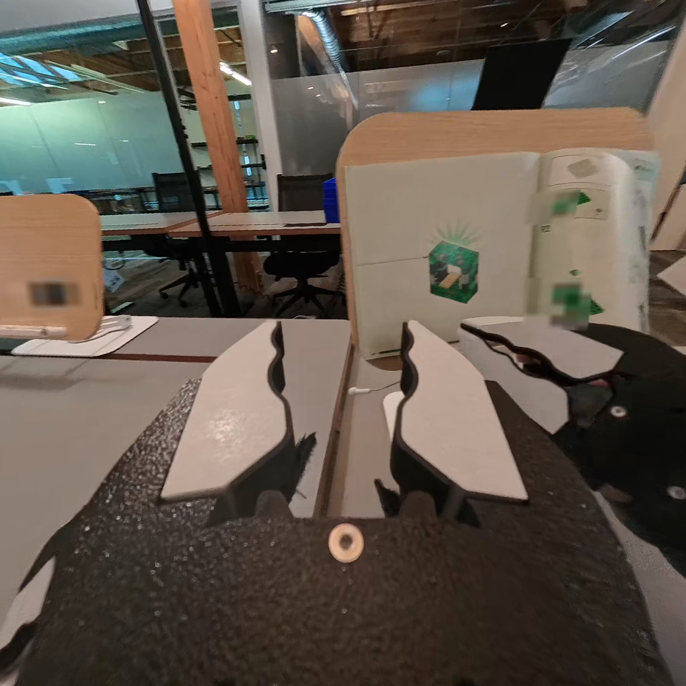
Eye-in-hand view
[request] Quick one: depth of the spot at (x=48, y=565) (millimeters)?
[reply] 208 mm
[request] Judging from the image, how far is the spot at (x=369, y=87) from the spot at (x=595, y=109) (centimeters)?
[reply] 363.7 cm
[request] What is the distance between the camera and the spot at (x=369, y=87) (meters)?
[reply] 2.990 m
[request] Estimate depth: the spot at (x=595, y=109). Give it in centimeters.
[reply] 28.1 cm
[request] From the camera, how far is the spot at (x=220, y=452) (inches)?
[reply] 2.7 in
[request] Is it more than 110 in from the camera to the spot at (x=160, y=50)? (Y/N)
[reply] N
